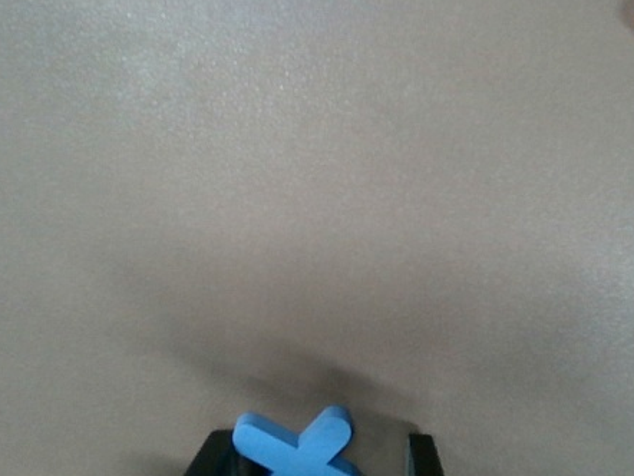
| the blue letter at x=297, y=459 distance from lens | 14.6 centimetres |
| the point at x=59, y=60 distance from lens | 14.6 centimetres |
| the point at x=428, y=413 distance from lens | 15.2 centimetres |
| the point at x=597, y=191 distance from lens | 14.5 centimetres |
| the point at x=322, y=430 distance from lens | 14.5 centimetres |
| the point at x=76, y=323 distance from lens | 15.2 centimetres |
